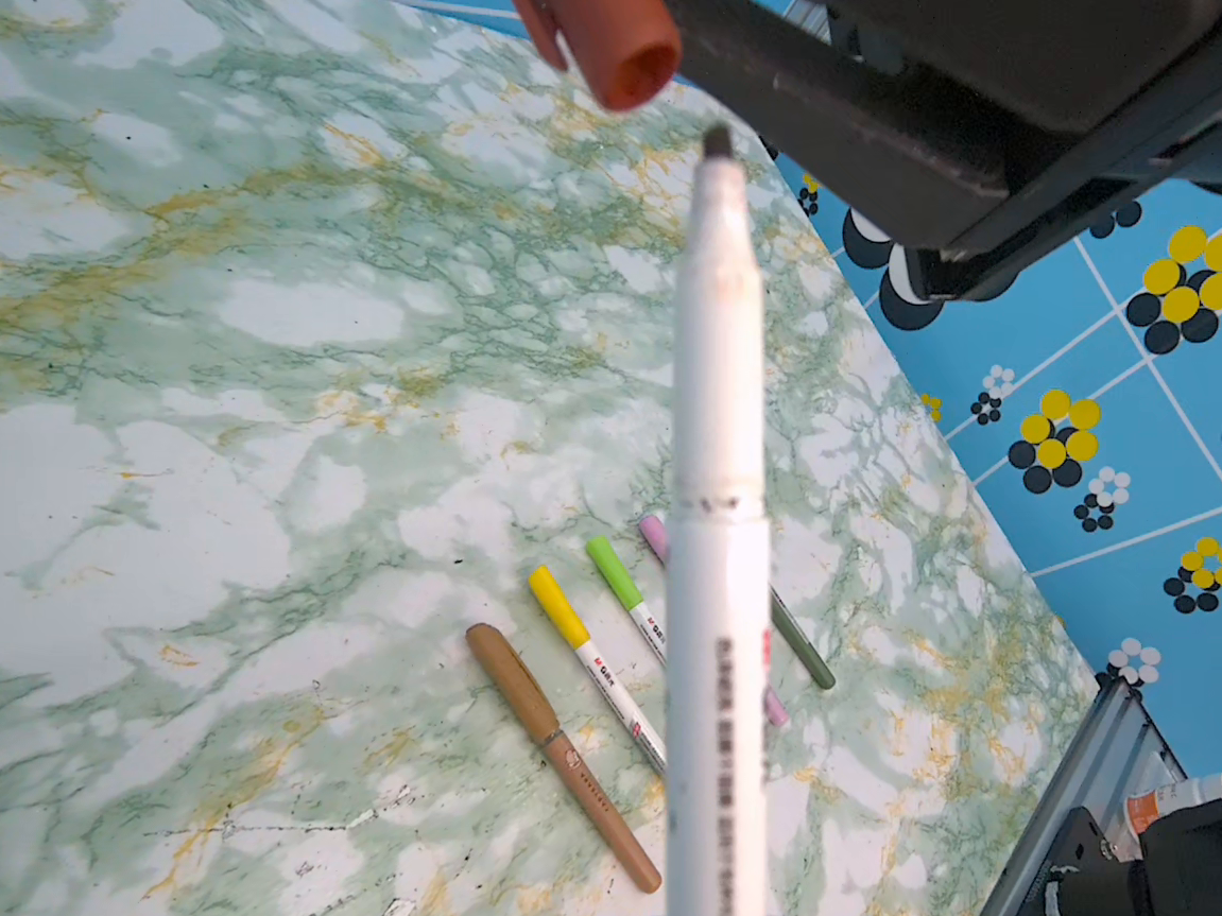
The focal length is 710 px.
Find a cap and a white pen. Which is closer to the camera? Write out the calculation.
Cap: at (597, 548), depth: about 38.8 cm
White pen: at (717, 840), depth: about 7.4 cm
Comparison: 7.4 < 38.8
Closer to the camera: white pen
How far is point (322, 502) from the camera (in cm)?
31.5
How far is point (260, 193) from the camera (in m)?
0.365
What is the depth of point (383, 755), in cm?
28.5
